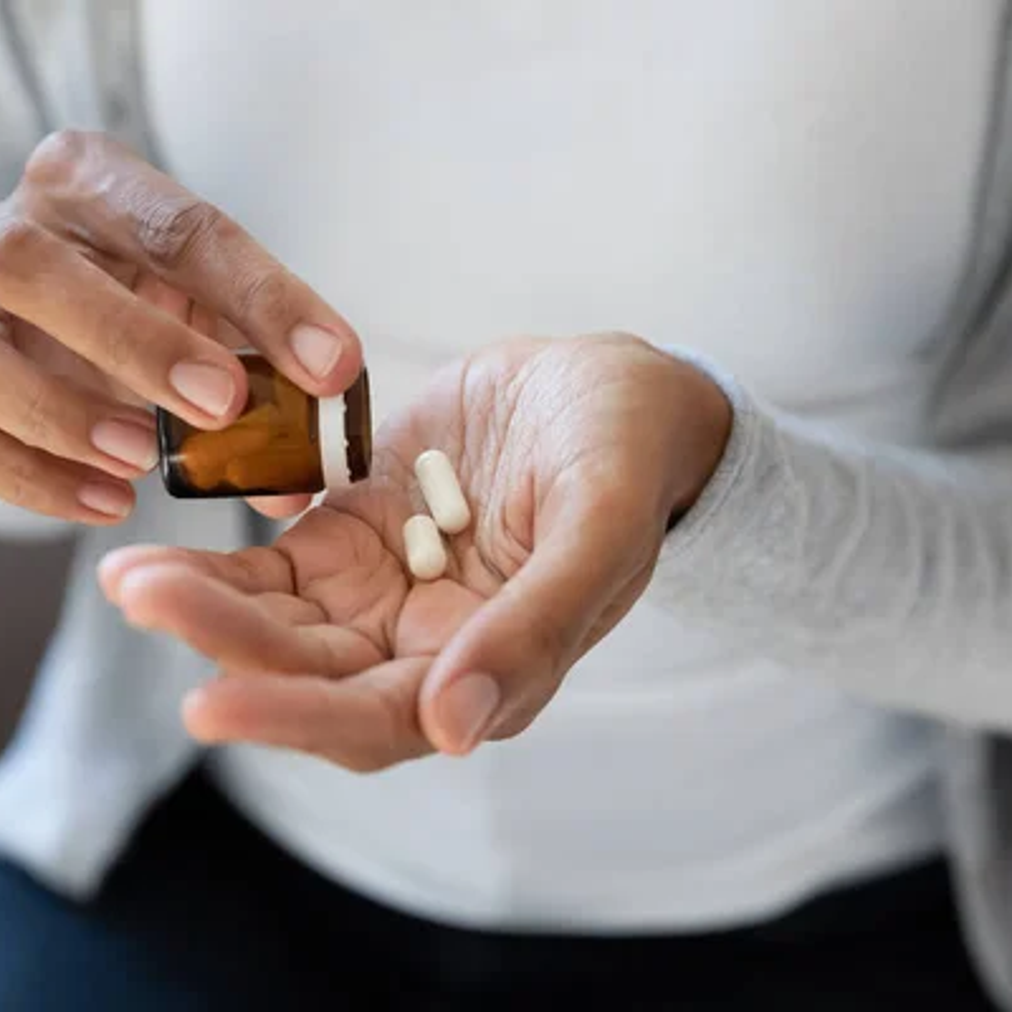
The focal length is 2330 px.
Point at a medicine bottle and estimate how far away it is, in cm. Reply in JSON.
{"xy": [271, 441], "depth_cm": 54.3}
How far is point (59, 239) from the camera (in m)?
0.554
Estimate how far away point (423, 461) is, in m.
0.560
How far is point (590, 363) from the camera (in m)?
0.549
